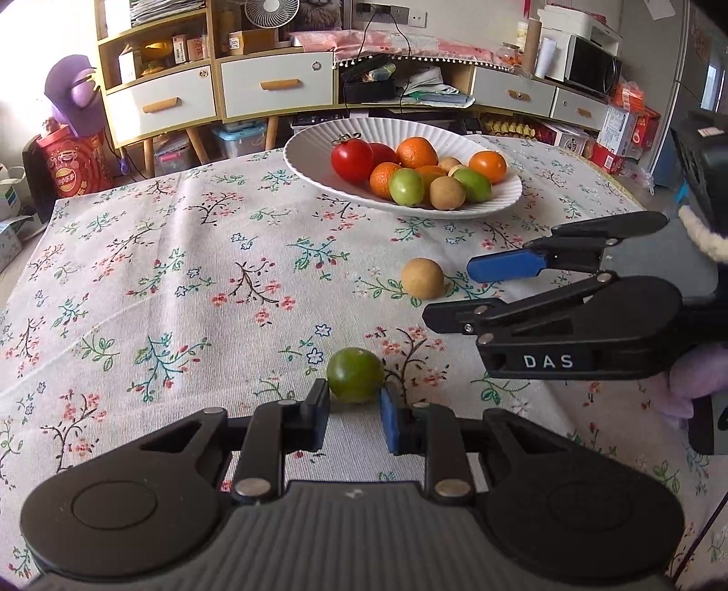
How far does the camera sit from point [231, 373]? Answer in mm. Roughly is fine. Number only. 171
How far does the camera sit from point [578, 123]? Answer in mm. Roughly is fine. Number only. 1222
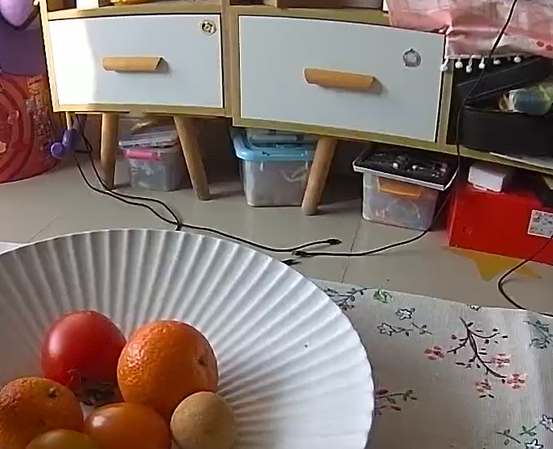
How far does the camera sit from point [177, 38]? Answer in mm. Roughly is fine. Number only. 1069
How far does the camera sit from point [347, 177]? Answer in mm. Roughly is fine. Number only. 1204
